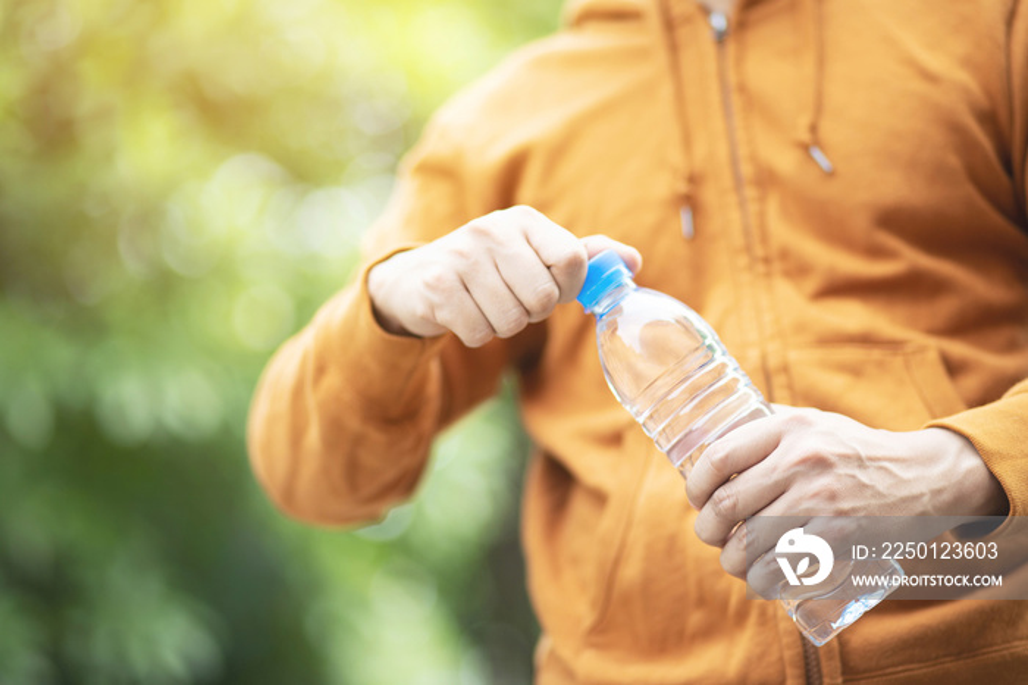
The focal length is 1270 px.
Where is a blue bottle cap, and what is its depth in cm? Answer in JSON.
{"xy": [602, 278], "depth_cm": 58.0}
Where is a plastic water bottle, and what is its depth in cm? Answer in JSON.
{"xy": [701, 409], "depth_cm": 65.0}
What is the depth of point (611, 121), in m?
0.725
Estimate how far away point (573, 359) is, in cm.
73.7
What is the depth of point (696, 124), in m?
0.705
